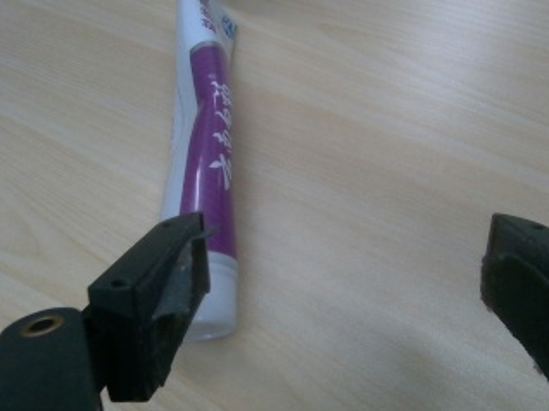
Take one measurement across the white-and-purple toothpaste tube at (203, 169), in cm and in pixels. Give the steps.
Real size ≈ 2.4 cm
Endpoints: (169, 170), (230, 169)
Size in the image = √((230 - 169)² + (170 - 169)²) = 61 px
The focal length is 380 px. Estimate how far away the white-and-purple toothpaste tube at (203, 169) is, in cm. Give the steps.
Depth = focal length × real size / size in the image = 380 × 2.4 / 61 = 15.0 cm
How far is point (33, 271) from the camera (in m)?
0.15
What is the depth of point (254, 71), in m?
0.22
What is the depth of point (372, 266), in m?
0.15
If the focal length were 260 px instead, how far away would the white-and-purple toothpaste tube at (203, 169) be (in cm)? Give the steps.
Depth = focal length × real size / size in the image = 260 × 2.4 / 61 = 10.2 cm
